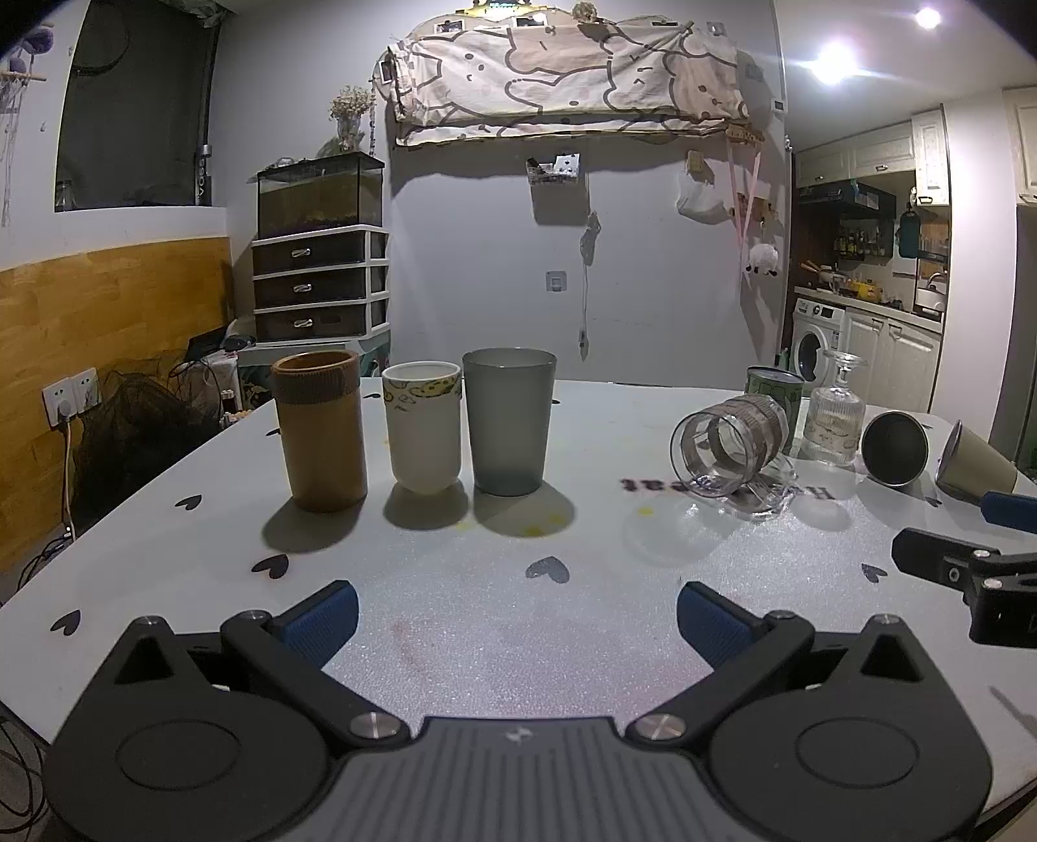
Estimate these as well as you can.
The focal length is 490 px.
Q: Distance between the brown cup at pixel (x=315, y=387) and the white cup at pixel (x=422, y=393) please
Roughly is fine.
A: 0.08 m
Q: Is the white cup at pixel (x=422, y=393) small enough across to fit a 0.03 m opening? True or false?
A: false
Q: What width must the gripper clear to close on the frosted grey tumbler? Roughly is fine.
A: Close to 0.06 m.
Q: Please estimate the real-world length of the frosted grey tumbler, taking its longest visible dimension. Roughly is fine.
A: Maybe 0.12 m.
Q: How far is the frosted grey tumbler at pixel (x=509, y=384) from the green can at pixel (x=779, y=384)? Roughly is fine.
A: roughly 0.32 m
Q: Need the white cup at pixel (x=422, y=393)'s length. Roughly is fine.
A: I'd guess 0.11 m.
